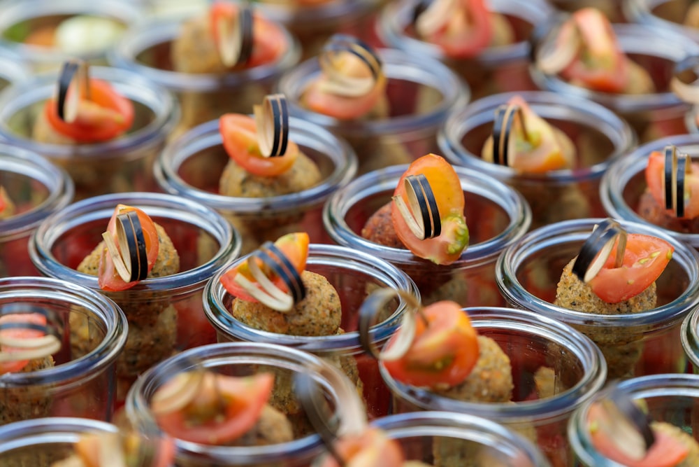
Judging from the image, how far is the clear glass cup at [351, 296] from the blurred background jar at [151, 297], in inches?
2.4 in.
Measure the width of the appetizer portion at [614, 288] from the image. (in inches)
1.1 in.
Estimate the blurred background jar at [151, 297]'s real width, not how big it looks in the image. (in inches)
2.5 in.
